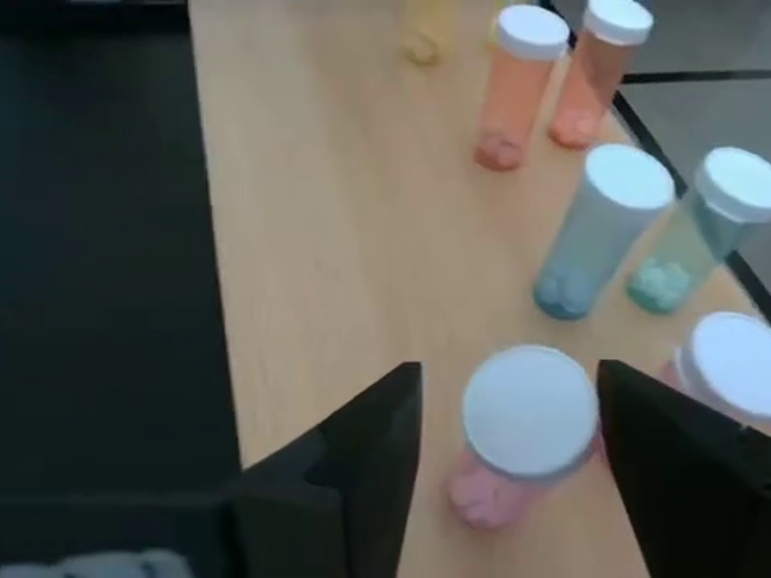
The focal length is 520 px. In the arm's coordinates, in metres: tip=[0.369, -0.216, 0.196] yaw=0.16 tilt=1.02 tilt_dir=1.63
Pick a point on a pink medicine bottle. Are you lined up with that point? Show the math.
Pink medicine bottle: at (529, 394)
Spot straight below the gripper: (508, 380)
Offset right in the picture ≈ 0.002 m
Offset up in the picture ≈ -0.005 m
Picture right, in the arm's axes = (cos(yaw), sin(yaw)) = (cos(0.16), sin(0.16)) = (0.987, 0.159)
Picture up, in the arm's axes = (-sin(yaw), cos(yaw)) = (-0.159, 0.987)
Move = offset right · picture right + offset up · picture up = 0.002 · (0.987, 0.159) + (-0.005) · (-0.159, 0.987) = (0.003, -0.005) m
New position = tip + move = (0.369, -0.216) + (0.003, -0.005) = (0.372, -0.221) m
Length of the move = √(0.003² + (-0.005)²) = 0.006 m
Lined up (within 0.02 m)? 0.006 < 0.02, so yes
